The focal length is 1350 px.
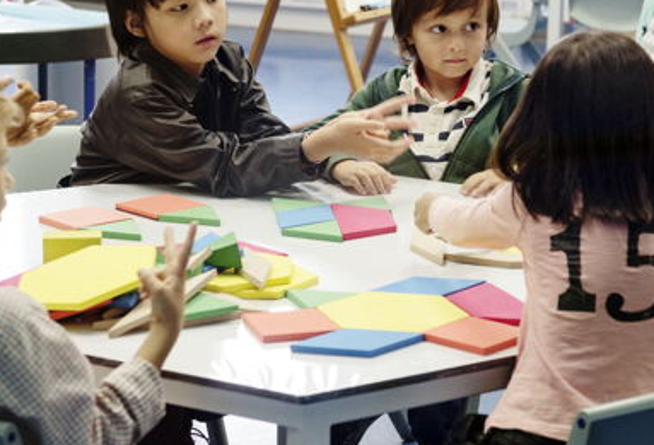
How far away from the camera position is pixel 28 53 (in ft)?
12.7

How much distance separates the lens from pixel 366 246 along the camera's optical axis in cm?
201

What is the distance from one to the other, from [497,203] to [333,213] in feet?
1.42

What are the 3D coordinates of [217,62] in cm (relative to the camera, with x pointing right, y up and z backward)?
(-20, 29, -244)

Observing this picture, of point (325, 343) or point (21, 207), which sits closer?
point (325, 343)

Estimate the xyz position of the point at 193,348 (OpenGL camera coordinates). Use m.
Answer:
(-0.16, -0.15, -1.63)

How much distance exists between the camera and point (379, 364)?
158 cm

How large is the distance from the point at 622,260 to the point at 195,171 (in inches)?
34.1

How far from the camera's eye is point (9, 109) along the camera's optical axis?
1.52m

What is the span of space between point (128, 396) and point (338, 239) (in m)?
0.63

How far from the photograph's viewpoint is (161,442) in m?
2.09

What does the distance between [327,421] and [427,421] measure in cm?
99

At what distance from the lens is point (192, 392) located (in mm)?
1556

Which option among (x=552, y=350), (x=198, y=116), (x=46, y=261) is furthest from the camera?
(x=198, y=116)

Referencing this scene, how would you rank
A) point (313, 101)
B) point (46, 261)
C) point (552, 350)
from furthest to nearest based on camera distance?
1. point (313, 101)
2. point (46, 261)
3. point (552, 350)

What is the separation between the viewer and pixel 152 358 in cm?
151

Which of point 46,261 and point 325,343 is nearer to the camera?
point 325,343

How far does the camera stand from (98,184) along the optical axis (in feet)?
7.56

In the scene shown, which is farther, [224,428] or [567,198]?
[224,428]

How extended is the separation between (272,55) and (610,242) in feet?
19.3

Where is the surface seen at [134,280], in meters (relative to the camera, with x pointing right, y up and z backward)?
(-0.24, -0.07, -1.72)

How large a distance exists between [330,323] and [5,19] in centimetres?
277

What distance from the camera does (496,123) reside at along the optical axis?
238 centimetres
